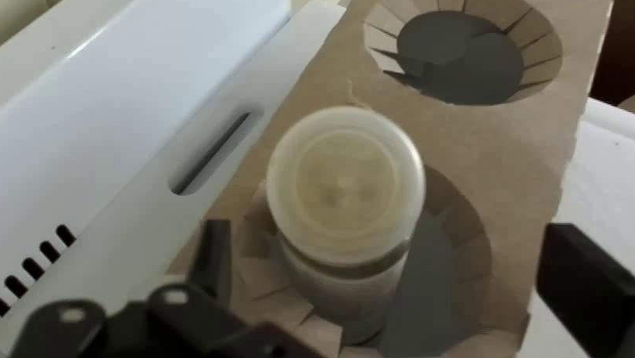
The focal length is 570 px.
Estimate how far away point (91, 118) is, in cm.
29.0
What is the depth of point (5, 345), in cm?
26.0
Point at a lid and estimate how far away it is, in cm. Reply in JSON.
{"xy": [345, 168], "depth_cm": 16.5}
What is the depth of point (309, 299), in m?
0.18
